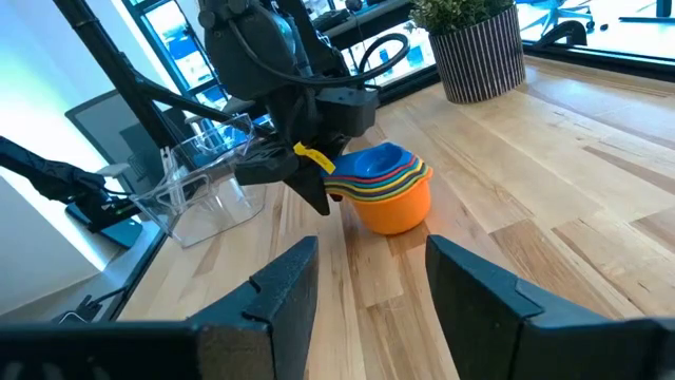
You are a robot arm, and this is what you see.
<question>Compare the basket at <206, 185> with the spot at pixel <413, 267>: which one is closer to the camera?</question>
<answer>the spot at pixel <413, 267></answer>
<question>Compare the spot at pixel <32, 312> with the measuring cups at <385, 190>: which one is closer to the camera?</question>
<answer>the measuring cups at <385, 190></answer>
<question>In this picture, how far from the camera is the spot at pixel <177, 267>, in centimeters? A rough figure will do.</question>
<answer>49 centimeters</answer>
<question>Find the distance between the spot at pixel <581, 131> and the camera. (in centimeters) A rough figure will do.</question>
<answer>38 centimeters</answer>
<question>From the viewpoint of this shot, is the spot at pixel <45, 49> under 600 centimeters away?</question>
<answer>yes</answer>
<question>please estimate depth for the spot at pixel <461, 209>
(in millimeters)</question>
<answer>350 millimeters</answer>
